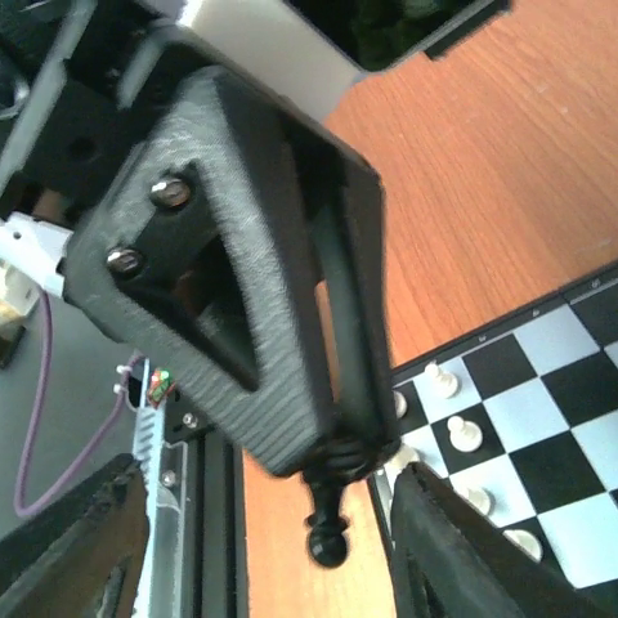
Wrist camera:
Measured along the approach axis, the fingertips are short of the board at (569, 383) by 5.4in.
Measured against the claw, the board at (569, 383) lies right.
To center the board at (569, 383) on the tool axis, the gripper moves 5.9in right and 3.1in down.
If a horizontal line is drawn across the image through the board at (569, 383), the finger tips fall below it.
